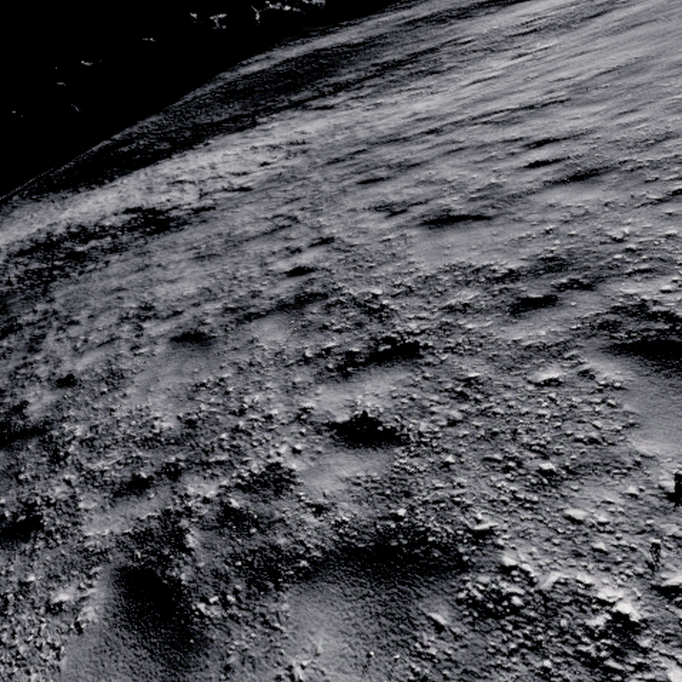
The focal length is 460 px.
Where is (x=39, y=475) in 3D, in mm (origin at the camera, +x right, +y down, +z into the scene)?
(-3484, 1567, 5140)

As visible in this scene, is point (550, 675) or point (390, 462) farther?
point (390, 462)

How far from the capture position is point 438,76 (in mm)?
21922

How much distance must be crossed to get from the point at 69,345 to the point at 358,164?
8246 millimetres

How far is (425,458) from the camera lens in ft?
10.5

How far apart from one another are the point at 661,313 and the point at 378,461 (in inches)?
96.9

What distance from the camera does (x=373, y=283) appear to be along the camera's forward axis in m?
5.91

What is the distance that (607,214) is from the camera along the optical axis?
5149 millimetres

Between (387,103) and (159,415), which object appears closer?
(159,415)

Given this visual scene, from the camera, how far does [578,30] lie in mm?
18850

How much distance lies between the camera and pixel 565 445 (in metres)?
2.88

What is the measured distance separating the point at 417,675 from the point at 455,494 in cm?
106

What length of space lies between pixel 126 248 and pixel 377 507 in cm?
1446

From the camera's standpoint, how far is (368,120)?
62.7 ft

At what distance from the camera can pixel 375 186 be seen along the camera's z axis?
9879 mm

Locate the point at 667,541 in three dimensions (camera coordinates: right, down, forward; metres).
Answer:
(1.62, 1.00, 2.21)

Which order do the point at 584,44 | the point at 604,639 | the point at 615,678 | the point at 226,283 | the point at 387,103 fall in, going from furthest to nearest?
the point at 387,103 > the point at 584,44 > the point at 226,283 > the point at 604,639 > the point at 615,678

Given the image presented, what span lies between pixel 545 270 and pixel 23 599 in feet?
18.2

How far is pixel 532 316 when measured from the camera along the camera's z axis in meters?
4.12

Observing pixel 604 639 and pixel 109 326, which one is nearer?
pixel 604 639

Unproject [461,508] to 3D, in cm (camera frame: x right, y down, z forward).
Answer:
(75, 105, 277)

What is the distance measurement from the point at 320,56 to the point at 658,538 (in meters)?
47.3

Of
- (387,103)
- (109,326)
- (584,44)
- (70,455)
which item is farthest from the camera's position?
(387,103)
